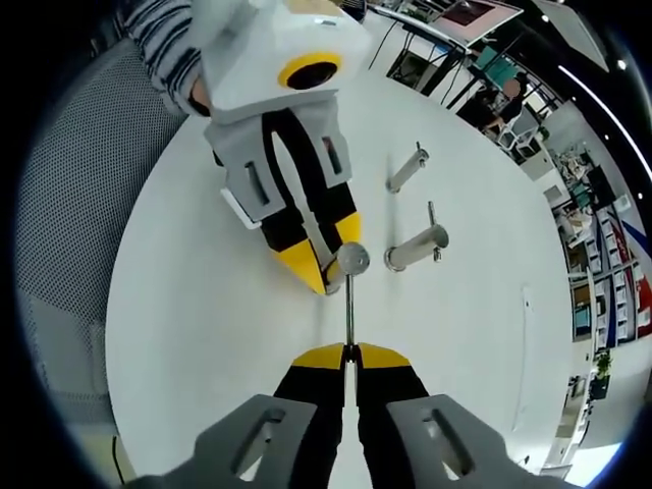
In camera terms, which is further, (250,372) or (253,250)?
(253,250)

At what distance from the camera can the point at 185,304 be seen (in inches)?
5.24

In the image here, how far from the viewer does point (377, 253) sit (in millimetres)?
204

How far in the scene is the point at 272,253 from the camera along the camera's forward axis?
0.560 ft

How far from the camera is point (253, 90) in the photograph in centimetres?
6.4

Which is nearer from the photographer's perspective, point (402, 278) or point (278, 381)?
point (278, 381)

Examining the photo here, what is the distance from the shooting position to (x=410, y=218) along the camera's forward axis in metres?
0.233

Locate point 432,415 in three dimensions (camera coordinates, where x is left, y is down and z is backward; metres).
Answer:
(-0.029, 0.051, -0.047)

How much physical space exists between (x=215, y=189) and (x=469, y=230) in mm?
317

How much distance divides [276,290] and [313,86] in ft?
0.465

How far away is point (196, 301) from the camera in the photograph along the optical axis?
0.450 feet

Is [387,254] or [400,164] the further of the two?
[400,164]

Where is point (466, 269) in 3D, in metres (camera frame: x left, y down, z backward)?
(-0.162, 0.026, -0.241)

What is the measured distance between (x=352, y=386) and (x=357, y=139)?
0.899 ft

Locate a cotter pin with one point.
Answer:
(348, 304)

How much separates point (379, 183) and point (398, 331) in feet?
0.522

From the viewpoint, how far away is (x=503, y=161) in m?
0.456

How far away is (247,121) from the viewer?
3.68 inches
